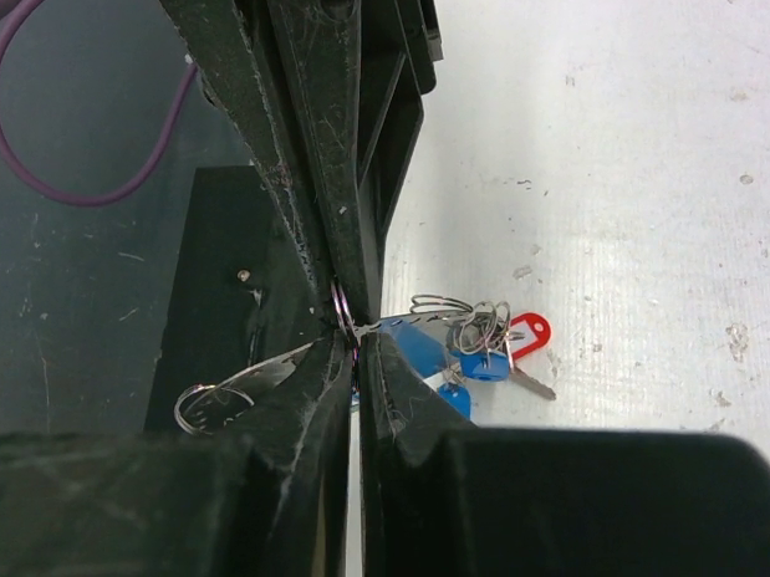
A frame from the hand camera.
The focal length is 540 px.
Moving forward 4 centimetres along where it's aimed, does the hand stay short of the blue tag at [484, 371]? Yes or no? Yes.
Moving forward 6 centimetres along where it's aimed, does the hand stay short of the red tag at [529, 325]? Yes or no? Yes.
